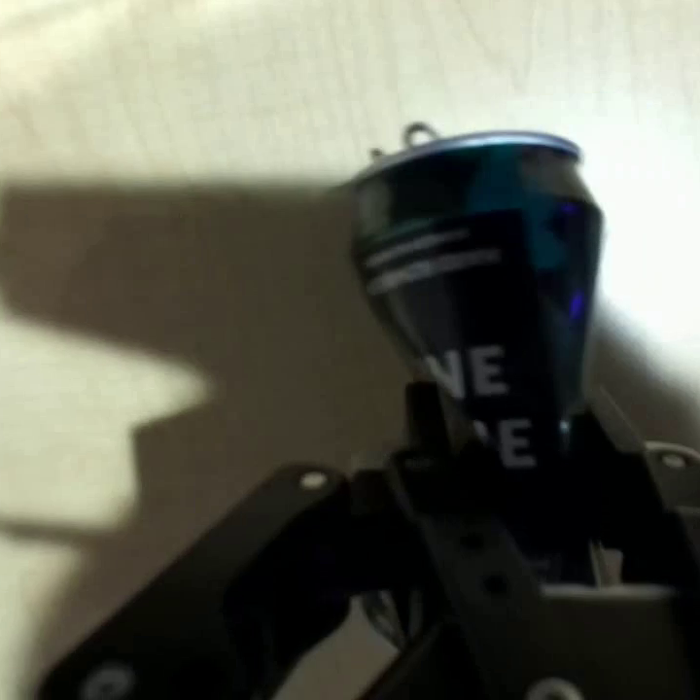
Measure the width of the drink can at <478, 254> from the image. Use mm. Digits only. 44
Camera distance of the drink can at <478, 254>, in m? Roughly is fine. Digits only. 0.13
